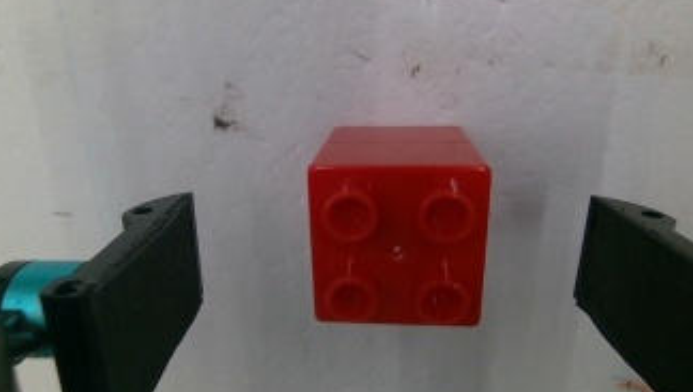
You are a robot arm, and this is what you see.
So how far away from us is pixel (283, 31) in this picture? Use centimetres.
10.8
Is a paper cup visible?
Nope
What is the direct line distance between pixel (133, 65) and the red brick at (398, 228)? Use centimetres. (Use 'absent' if it's out of view.)
8.0
If I'm looking through this camera, how far away is pixel (52, 170)? Use centimetres.
12.4
